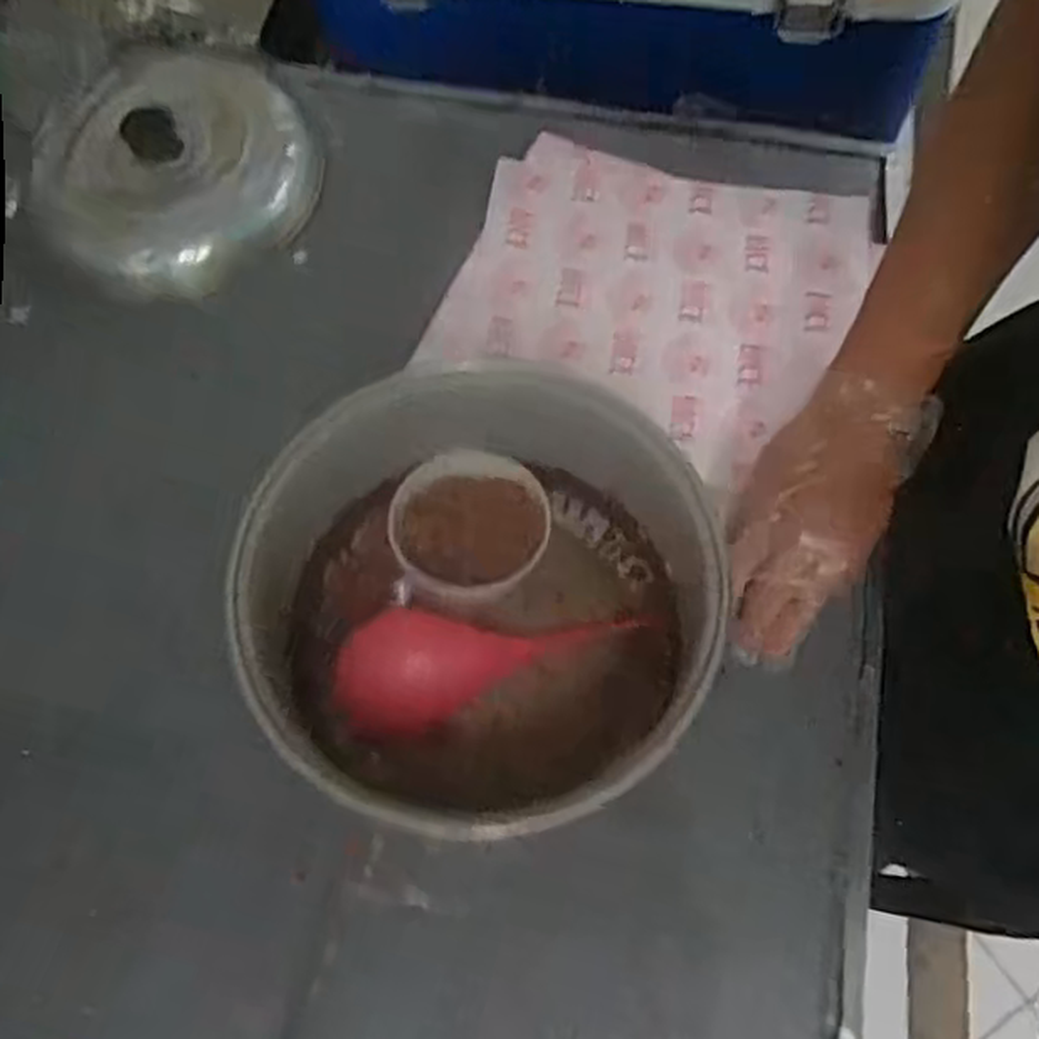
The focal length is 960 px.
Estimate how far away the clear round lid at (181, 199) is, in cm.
68.8
